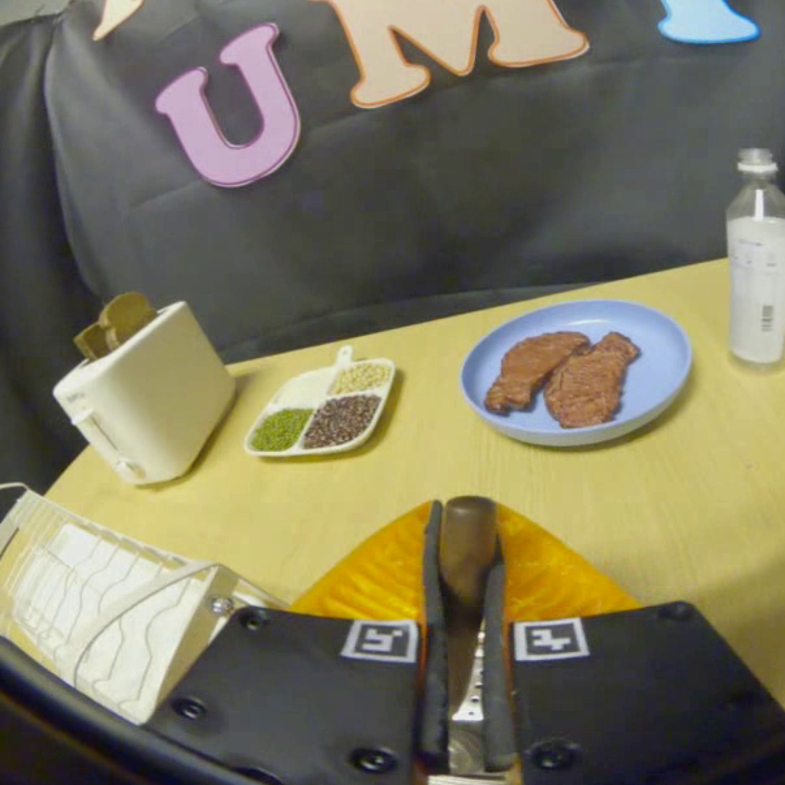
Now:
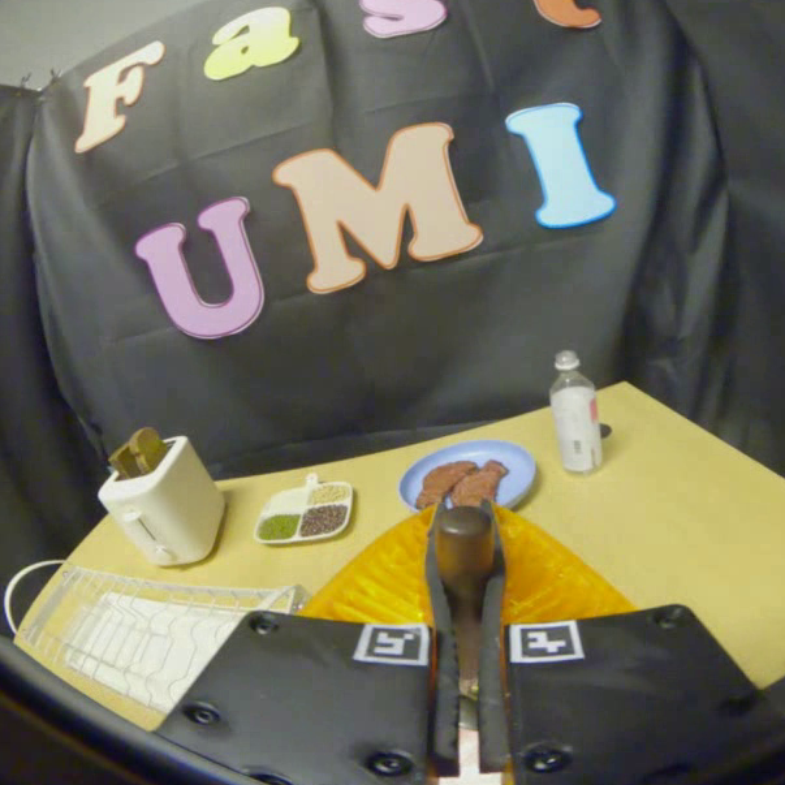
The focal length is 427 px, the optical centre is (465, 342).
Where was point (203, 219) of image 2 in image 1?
[226, 54]
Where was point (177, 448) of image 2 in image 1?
[163, 317]
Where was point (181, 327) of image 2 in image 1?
[206, 177]
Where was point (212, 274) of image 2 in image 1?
[239, 111]
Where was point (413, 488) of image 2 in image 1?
[485, 373]
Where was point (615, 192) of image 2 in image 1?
[755, 18]
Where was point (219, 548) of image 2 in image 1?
[205, 459]
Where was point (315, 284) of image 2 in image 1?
[363, 98]
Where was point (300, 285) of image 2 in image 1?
[344, 104]
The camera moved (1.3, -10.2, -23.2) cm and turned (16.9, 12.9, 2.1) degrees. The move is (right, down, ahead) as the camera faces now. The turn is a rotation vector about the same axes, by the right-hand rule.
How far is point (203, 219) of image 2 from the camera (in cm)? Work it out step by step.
Same point in image 1: (226, 54)
Lens distortion: too large to triangulate
Depth ≈ 74.8 cm
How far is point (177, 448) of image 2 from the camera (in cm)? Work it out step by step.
Same point in image 1: (163, 317)
Lens distortion: too large to triangulate
Depth ≈ 56.6 cm
